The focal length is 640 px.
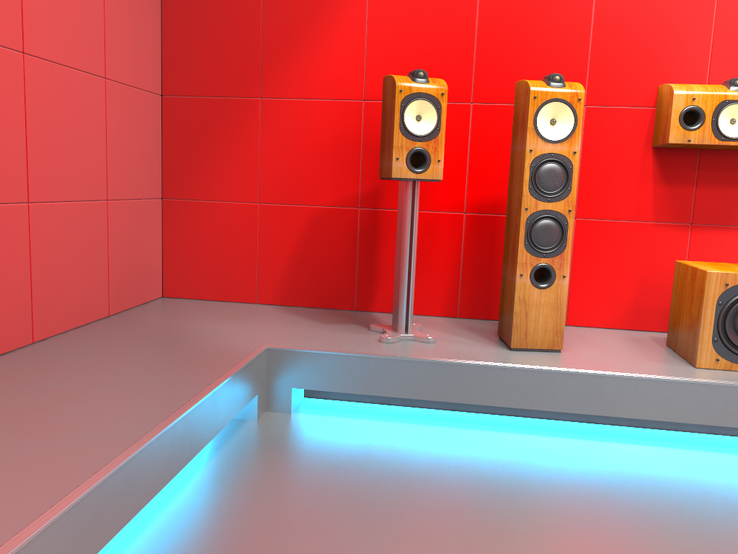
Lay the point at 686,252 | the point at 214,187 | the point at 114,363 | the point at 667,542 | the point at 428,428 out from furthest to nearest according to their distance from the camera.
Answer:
the point at 214,187
the point at 686,252
the point at 428,428
the point at 114,363
the point at 667,542

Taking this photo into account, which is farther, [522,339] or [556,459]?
[522,339]

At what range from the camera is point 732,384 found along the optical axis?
2.15 metres

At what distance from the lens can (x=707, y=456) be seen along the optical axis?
2.17 m

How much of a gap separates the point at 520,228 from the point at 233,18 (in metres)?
1.71

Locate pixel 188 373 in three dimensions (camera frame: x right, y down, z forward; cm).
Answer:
(-57, 30, 202)

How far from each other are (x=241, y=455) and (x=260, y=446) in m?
0.09

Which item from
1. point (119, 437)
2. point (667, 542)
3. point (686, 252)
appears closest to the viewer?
point (119, 437)

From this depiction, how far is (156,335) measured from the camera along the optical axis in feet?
8.17

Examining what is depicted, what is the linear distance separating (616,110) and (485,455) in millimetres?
1672

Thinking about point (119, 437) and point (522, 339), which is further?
point (522, 339)

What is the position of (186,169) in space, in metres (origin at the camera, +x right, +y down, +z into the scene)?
(-0.90, -0.53, 3.15)

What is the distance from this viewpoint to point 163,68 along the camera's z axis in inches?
122

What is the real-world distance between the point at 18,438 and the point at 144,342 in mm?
910

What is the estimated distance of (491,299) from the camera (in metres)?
3.02

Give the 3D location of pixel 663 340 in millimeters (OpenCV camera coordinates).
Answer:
(1274, 276, 2765)

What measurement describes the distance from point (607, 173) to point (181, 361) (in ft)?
6.53

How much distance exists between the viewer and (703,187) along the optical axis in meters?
2.82

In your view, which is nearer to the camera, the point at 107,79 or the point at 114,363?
the point at 114,363

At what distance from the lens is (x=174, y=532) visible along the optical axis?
157 cm

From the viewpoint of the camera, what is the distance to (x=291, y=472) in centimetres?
192

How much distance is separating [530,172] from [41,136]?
1767 mm

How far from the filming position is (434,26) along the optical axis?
114 inches
